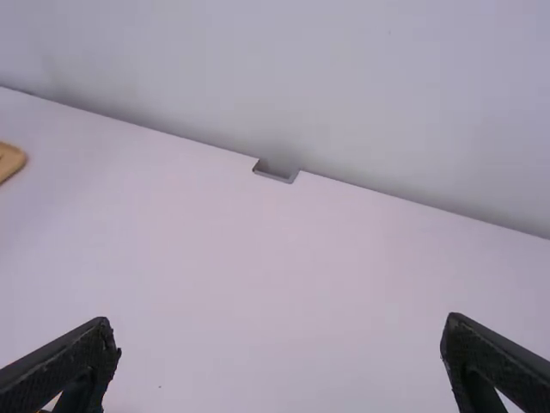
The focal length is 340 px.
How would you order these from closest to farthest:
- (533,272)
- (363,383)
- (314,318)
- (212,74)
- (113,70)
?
(363,383) → (314,318) → (533,272) → (212,74) → (113,70)

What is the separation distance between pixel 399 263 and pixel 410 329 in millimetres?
77

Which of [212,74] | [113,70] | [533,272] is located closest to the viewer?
[533,272]

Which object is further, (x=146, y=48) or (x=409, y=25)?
(x=146, y=48)

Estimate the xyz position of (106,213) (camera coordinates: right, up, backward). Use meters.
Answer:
(-0.227, -0.004, -0.448)

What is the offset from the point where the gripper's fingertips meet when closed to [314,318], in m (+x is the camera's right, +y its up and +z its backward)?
(0.039, -0.077, -0.253)

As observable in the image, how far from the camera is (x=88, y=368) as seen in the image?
83 millimetres

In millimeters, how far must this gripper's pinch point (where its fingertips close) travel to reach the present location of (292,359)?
253

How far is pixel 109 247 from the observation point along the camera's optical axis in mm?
412

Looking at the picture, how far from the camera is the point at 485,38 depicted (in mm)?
309

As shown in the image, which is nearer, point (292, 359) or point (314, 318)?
point (292, 359)

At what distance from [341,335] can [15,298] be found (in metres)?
0.358

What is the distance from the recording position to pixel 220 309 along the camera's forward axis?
1.172ft

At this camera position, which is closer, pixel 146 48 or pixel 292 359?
pixel 292 359

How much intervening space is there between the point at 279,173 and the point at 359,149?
13.7 centimetres

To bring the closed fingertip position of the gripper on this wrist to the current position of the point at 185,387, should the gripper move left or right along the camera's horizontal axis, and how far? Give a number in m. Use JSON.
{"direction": "left", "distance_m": 0.085}

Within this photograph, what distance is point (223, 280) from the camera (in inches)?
14.93

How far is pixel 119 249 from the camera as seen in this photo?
41.1 cm

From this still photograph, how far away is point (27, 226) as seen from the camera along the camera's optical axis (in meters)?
0.437

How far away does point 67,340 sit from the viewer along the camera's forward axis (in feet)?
0.252

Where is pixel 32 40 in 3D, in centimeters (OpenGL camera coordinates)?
(-41.8, 29.1, -57.3)

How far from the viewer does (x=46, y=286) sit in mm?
381

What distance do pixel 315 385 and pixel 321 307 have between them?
0.076 metres

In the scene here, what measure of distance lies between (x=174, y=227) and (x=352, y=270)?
0.744ft

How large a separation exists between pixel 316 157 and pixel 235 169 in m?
0.119

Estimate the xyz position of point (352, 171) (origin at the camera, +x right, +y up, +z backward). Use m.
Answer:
(0.110, 0.056, -0.483)

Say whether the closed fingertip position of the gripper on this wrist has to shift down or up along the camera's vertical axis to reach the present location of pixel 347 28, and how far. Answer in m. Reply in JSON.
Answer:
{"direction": "up", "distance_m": 0.225}
